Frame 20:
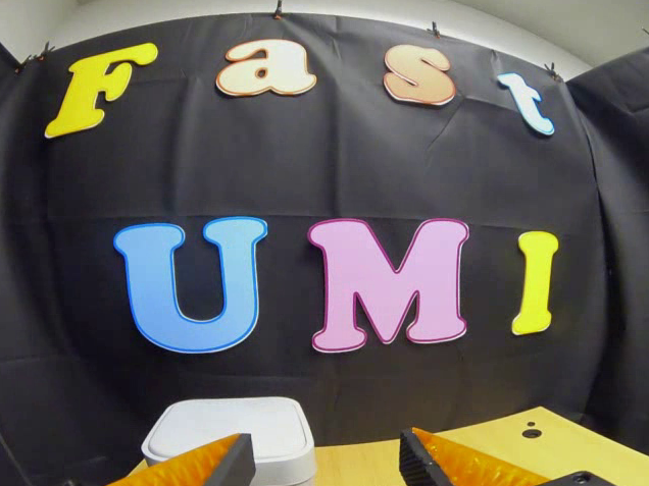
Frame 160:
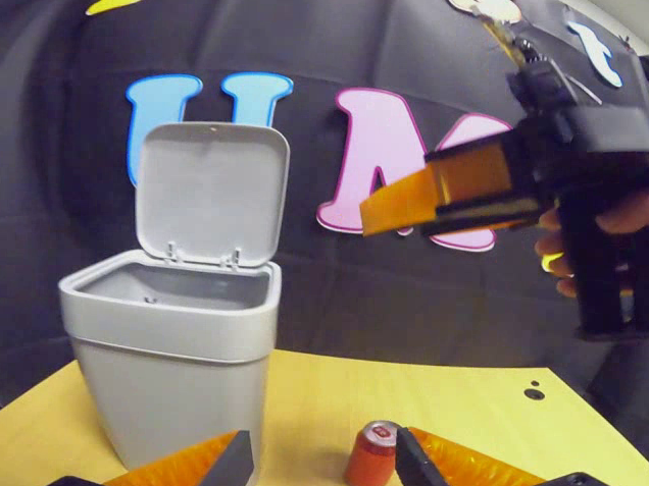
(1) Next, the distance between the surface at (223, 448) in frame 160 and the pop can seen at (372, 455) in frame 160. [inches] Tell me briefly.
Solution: The distance is about 10.6 inches.
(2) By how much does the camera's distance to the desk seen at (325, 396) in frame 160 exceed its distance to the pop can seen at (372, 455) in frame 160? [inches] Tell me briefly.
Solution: Around 10.0 inches, I think.
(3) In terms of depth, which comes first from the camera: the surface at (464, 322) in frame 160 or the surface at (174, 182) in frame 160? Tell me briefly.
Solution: The nearer one is the surface at (174, 182) in frame 160.
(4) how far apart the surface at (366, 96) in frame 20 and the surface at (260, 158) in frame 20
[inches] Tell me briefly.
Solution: Looks like 12.4 inches.
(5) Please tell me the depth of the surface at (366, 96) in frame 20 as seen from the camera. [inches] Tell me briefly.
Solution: 28.6 inches from the camera.
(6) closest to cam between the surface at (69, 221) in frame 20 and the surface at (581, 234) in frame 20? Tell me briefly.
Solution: The surface at (69, 221) in frame 20 is the nearer one.
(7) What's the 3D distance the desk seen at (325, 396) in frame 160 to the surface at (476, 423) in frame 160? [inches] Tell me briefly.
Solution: ~11.9 inches
